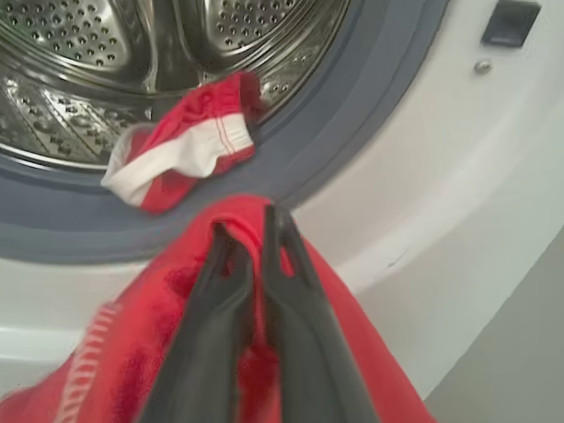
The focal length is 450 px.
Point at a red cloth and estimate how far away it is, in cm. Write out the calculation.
Position in the image: (179, 150)
Edge pixels: (113, 191), (259, 97)
Span in the image = √((259 − 113)² + (191 − 97)²) = 174 px
Physical span ≈ 11.2 cm
Depth = focal length × physical span / span in the image = 450 × 11.2 / 174 = 29.0 cm
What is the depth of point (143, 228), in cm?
28.0
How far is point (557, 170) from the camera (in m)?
0.259
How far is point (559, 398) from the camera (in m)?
0.588
